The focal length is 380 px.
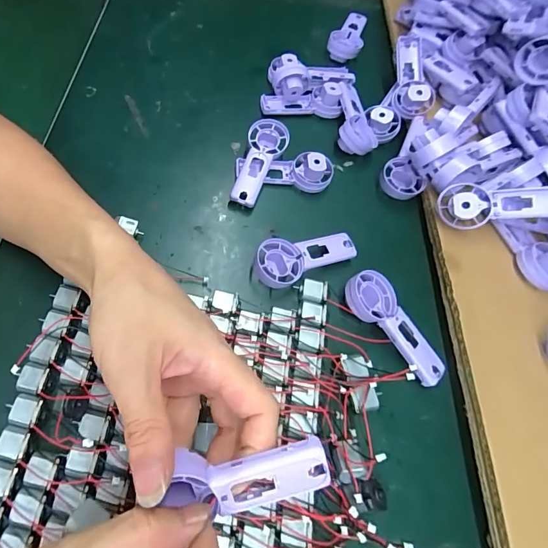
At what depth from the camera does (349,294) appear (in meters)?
0.337

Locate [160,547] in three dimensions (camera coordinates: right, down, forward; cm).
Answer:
(-5.1, 11.5, 18.0)

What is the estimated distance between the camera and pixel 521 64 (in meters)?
0.372

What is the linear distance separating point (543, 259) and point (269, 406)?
10.94 inches

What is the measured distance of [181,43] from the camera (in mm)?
424

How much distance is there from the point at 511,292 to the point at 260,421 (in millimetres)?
258

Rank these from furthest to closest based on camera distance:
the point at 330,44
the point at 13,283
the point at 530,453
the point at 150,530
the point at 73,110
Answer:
the point at 330,44
the point at 73,110
the point at 530,453
the point at 13,283
the point at 150,530

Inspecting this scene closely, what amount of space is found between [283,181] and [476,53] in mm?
264

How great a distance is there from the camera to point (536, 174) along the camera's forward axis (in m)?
0.381

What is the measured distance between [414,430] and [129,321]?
0.238 meters

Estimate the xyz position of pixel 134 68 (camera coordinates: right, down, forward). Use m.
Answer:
(-0.163, -0.239, 0.394)

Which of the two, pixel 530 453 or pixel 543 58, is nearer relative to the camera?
pixel 530 453

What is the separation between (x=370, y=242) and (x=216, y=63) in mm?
272

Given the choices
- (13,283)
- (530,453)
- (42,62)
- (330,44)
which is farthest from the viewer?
(42,62)

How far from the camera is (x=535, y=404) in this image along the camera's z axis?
330 mm

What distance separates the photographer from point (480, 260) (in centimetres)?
37.0

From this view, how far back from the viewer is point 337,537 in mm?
288

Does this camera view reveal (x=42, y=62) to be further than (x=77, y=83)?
Yes

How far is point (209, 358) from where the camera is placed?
0.688ft

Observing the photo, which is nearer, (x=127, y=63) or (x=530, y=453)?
(x=530, y=453)

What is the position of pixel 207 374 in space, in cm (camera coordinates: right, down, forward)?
(-3.7, 5.0, 21.0)

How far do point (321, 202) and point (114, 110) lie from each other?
239mm

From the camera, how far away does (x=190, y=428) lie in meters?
0.235
